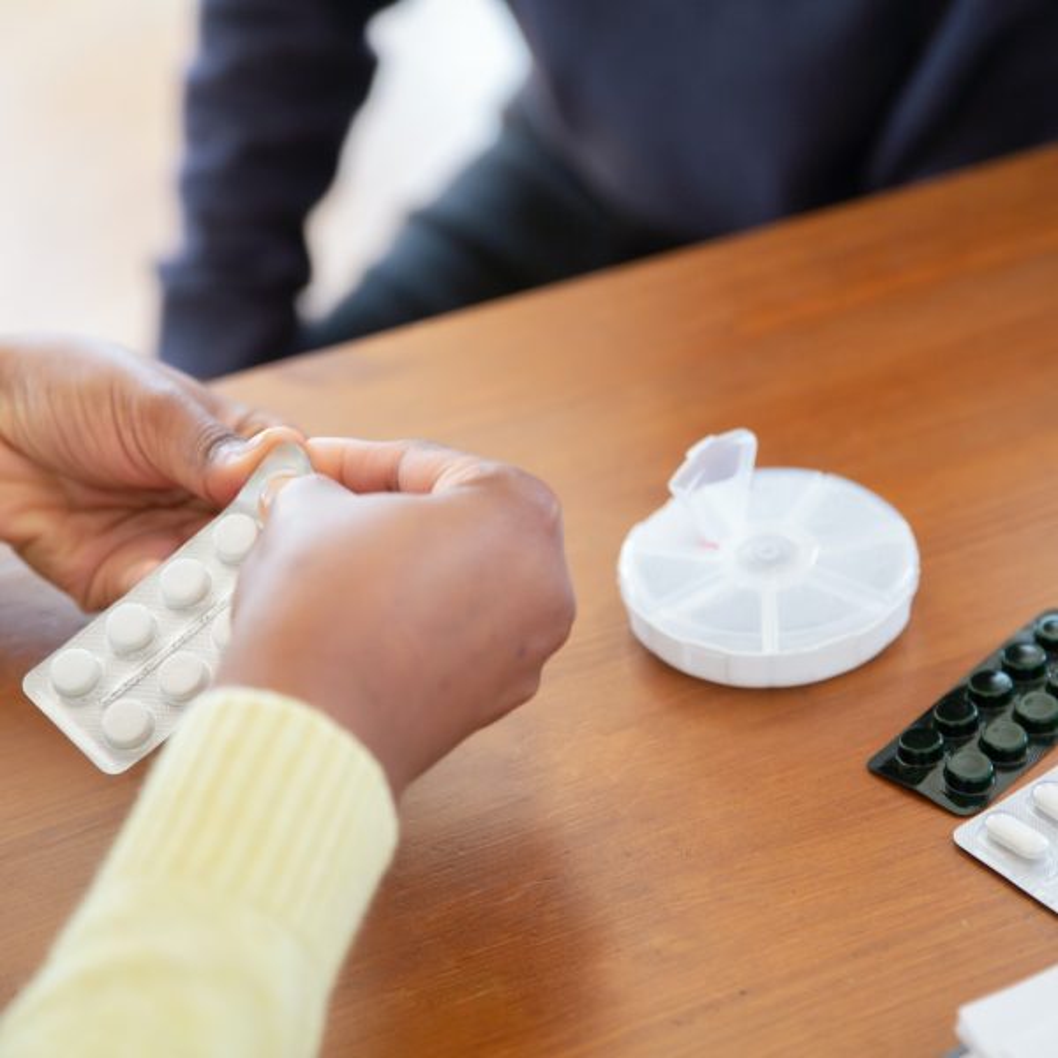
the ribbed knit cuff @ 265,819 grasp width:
0.06 metres.
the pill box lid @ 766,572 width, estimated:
0.09 metres.
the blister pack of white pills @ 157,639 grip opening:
0.04 metres.
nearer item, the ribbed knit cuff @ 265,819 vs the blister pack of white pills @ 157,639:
The ribbed knit cuff.
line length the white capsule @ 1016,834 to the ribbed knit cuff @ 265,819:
0.20 metres.
